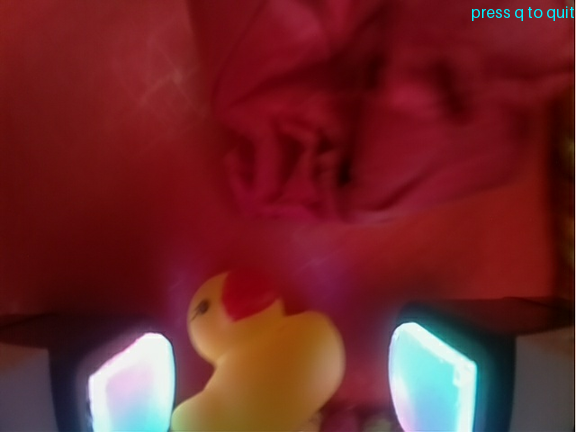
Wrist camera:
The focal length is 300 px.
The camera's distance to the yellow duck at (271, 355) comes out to 46 millimeters.
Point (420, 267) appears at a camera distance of 74 millimeters.
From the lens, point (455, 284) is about 77 millimeters away.
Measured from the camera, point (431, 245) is 73 millimeters away.
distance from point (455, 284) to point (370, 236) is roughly 31 millimeters
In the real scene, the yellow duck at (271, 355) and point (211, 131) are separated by 42 millimeters, point to point.
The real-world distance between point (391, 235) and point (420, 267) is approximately 13 millimeters.
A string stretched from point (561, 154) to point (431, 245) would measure 46 millimeters.
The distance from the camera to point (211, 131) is 58 millimeters.
